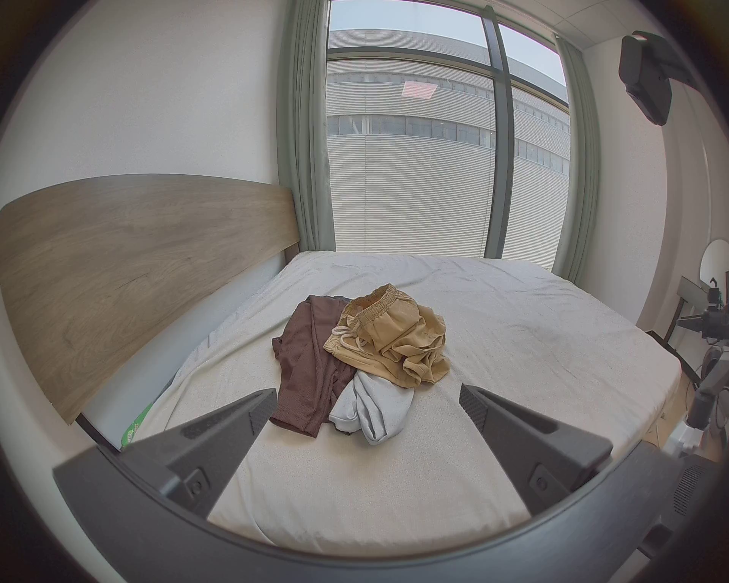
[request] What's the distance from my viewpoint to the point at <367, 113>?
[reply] 45in or so.
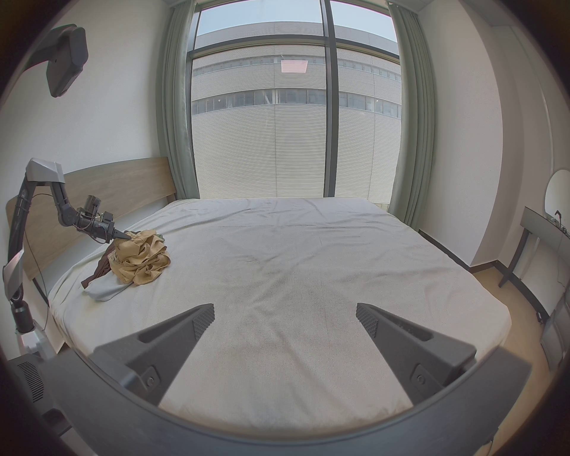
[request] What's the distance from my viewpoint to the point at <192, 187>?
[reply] 55in or so.
